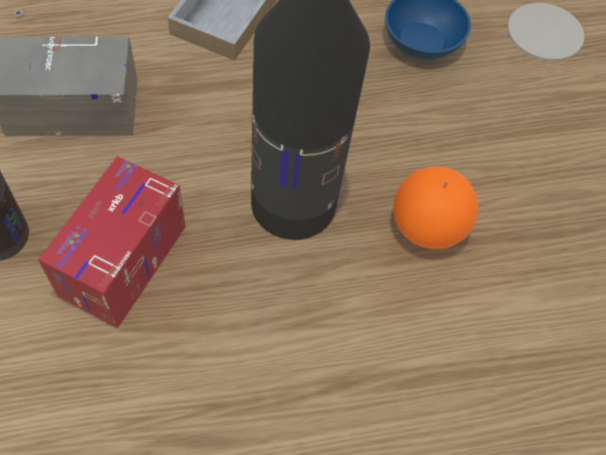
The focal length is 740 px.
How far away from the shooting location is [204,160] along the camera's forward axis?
2.549 ft

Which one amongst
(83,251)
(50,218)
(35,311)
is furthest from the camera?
(50,218)

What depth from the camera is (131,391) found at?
2.137 ft

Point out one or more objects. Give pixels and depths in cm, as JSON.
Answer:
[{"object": "bowl", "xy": [427, 27], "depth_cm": 88.7}, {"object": "box", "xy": [63, 85], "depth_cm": 72.7}, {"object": "coaster", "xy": [545, 31], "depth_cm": 89.5}]

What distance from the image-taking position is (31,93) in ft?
2.360

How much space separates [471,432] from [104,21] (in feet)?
1.990

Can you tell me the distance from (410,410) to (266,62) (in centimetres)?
33.2

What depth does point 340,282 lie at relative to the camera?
2.358ft

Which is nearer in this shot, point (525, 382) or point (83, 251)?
point (83, 251)

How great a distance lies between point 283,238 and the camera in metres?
0.737

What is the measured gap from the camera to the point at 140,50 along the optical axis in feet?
2.774

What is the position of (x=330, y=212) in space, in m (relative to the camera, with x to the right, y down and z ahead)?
(0.027, -0.014, 0.726)

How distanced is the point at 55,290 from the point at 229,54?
0.339m

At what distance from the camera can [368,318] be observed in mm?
702

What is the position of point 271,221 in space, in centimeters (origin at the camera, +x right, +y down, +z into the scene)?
(-3.1, -0.6, 71.8)

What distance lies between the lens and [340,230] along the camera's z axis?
0.747 metres

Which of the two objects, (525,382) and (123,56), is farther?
(123,56)

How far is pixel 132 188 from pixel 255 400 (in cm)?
22.0
